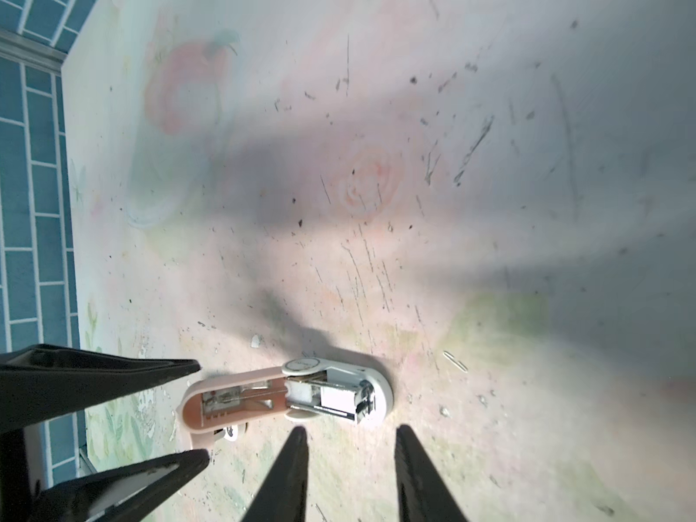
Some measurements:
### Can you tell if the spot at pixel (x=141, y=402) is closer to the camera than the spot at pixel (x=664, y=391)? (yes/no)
No.

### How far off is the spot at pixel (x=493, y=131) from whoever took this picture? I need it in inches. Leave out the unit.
4.9

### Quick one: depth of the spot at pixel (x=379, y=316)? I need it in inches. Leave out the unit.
6.2

